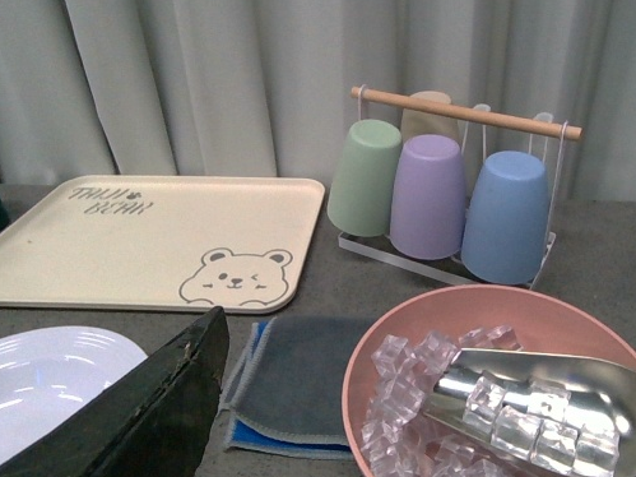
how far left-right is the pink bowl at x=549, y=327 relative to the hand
right 117 mm
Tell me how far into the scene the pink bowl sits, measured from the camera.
around 384 mm
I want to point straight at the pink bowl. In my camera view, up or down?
down
